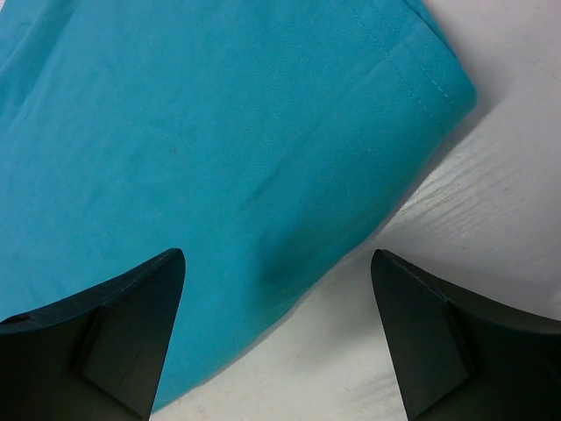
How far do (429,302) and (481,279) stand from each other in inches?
1.97

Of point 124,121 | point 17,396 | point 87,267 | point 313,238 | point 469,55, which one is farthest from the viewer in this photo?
point 87,267

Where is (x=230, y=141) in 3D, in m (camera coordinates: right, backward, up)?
(-0.027, -0.191, 0.037)

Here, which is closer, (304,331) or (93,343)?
(93,343)

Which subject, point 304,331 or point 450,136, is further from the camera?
point 304,331

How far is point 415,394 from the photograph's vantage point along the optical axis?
3.98 inches

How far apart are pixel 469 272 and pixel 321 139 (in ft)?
0.272

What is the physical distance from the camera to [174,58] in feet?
0.703

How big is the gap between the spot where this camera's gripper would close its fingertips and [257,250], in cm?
3.3

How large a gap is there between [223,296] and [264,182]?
69mm

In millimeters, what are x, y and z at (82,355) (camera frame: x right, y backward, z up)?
(-43, -75, -32)

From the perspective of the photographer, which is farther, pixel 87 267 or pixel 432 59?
pixel 87 267

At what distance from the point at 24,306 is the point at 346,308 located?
35.3cm

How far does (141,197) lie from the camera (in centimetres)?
23.6

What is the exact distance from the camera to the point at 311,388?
0.551ft

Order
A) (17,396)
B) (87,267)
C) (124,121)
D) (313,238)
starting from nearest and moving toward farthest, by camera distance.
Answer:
(17,396) → (313,238) → (124,121) → (87,267)

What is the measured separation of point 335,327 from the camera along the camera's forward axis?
0.525 ft

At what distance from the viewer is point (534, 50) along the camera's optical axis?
116mm

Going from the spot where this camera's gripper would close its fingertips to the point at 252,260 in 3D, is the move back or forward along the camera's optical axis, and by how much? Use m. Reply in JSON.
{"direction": "forward", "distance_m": 0.034}

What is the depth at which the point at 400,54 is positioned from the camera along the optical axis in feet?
0.457

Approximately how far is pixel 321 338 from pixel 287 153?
9.1 cm

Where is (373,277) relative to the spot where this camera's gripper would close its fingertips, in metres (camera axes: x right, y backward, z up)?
(0.043, 0.003, -0.010)

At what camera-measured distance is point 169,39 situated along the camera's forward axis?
0.710ft

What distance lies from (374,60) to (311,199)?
0.066m

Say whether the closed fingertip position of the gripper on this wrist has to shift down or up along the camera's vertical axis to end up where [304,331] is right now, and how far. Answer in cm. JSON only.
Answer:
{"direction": "down", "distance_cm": 4.1}

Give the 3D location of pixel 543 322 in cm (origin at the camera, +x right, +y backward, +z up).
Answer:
(5.4, -6.9, -2.3)

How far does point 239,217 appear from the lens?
0.618ft
